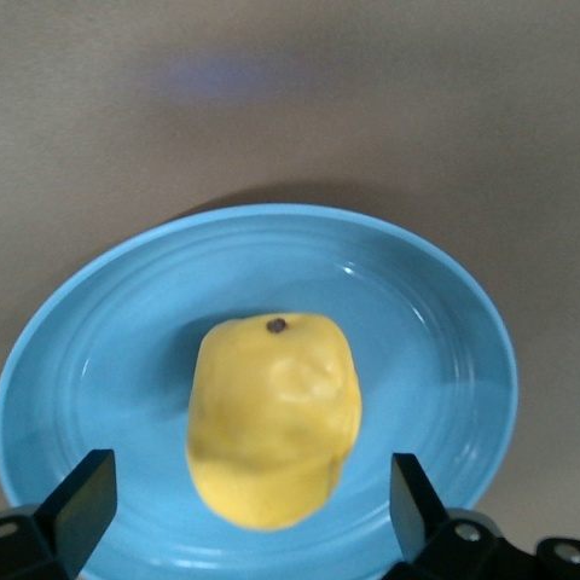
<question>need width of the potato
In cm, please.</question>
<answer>5.7 centimetres</answer>
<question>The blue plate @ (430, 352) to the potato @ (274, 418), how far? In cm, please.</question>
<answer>8.3 centimetres</answer>
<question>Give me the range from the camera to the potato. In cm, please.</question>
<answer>14.1 centimetres</answer>
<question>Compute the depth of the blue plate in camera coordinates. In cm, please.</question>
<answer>19.4 centimetres</answer>
